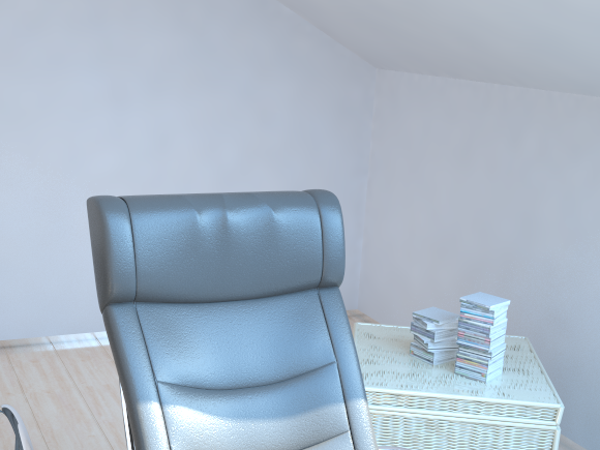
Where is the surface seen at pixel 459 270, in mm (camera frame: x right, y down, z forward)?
(812, 233, 4710)

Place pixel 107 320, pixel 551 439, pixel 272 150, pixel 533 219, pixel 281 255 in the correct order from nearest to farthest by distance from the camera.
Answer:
pixel 107 320, pixel 281 255, pixel 551 439, pixel 533 219, pixel 272 150

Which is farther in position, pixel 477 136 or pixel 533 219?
pixel 477 136

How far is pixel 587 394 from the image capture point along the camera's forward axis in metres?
3.92

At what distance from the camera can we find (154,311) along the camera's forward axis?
2.49m

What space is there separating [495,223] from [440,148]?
590mm

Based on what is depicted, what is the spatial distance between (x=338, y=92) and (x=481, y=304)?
2306 mm

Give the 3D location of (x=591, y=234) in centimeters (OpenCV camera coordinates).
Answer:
(121, 4, 387)

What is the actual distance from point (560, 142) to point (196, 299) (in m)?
2.11

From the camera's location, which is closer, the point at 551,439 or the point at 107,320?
the point at 107,320

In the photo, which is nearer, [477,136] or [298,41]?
[477,136]

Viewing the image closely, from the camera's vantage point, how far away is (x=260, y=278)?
8.62ft

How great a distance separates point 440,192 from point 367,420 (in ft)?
8.08

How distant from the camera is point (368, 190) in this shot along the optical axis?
18.1 ft

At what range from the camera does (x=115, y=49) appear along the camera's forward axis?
4.71m

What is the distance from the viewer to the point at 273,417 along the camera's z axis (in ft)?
8.17

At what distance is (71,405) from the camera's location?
13.5 feet

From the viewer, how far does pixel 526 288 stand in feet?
14.0

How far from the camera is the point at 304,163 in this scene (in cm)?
532

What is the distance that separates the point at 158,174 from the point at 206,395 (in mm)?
2666

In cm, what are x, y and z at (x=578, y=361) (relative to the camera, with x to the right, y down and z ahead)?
(119, 58, 396)

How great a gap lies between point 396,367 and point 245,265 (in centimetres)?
106

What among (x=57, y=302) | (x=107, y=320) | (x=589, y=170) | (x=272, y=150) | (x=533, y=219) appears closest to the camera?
(x=107, y=320)
